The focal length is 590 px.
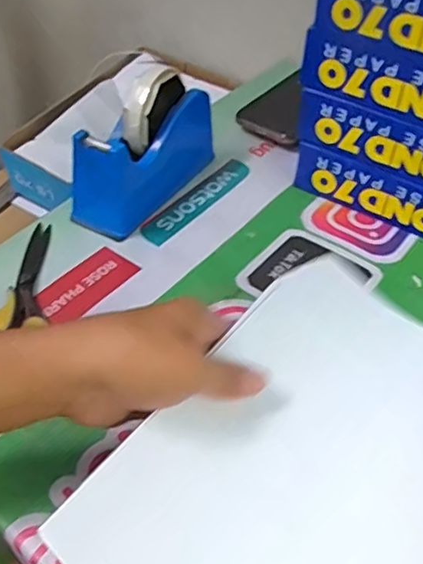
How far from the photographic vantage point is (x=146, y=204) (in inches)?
22.11

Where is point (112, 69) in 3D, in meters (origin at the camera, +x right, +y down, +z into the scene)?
(-0.140, -0.300, 0.835)

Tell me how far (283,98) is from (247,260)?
9.68 inches

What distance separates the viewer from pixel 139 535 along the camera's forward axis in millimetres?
289

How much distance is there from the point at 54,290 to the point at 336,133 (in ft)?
0.903

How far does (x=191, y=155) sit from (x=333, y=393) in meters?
0.302

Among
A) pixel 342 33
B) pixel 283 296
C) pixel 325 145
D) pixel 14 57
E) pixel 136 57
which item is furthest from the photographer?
pixel 14 57

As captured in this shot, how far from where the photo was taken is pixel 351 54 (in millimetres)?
473

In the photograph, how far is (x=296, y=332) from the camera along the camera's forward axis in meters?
0.388

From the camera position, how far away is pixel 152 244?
1.700 feet

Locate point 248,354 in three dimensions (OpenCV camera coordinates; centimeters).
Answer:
(2.3, 4.4, 36.4)

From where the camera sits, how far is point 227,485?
1.025 ft

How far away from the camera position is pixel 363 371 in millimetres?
383

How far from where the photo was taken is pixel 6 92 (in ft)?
4.077

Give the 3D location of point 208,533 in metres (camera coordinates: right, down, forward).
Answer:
(-0.001, 0.128, 0.301)

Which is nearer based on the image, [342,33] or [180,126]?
[342,33]

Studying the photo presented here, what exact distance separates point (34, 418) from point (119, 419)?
0.045m

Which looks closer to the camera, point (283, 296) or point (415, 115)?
point (283, 296)

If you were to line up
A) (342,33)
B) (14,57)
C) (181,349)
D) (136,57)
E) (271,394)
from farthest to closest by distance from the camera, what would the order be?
1. (14,57)
2. (136,57)
3. (342,33)
4. (271,394)
5. (181,349)

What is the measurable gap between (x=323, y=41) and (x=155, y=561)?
1.306 feet

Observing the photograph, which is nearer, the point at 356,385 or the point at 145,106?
the point at 356,385

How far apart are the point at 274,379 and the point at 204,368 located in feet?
0.203

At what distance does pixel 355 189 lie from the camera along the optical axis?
1.780 feet
